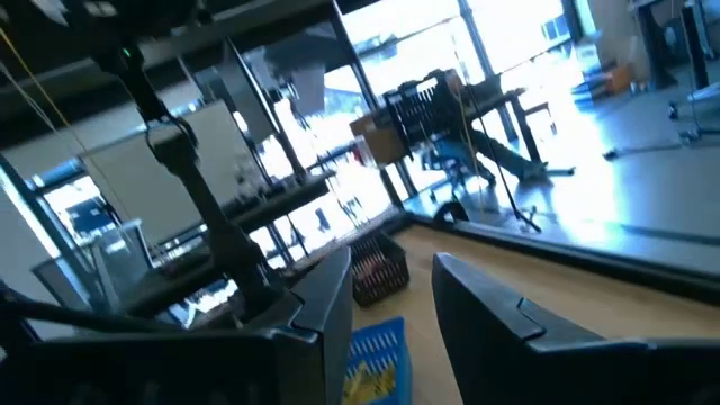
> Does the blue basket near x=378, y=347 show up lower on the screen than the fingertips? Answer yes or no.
yes
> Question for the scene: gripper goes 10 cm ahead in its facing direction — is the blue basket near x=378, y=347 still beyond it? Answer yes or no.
yes
